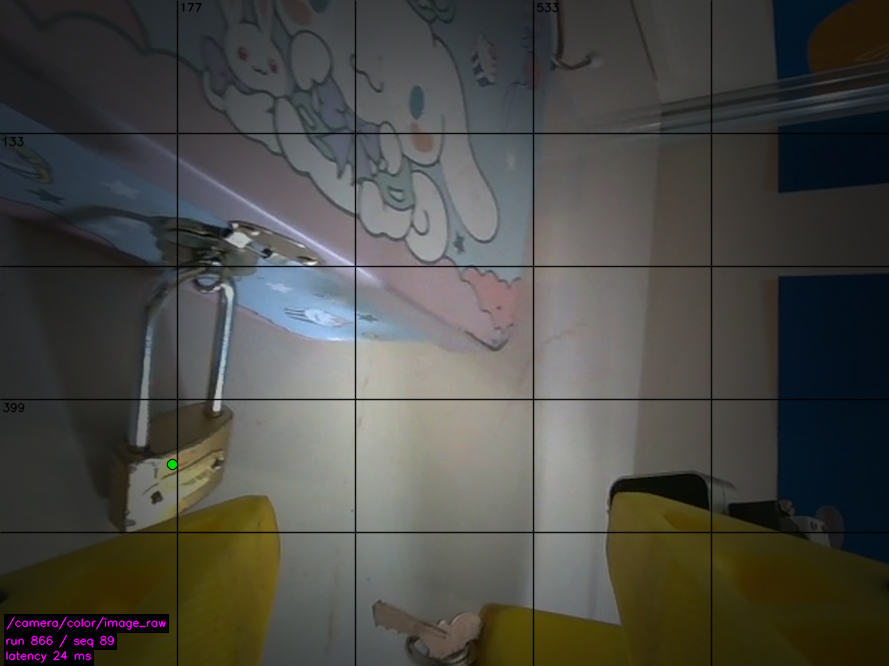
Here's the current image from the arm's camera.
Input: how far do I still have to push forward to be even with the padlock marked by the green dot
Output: 1.8 inches
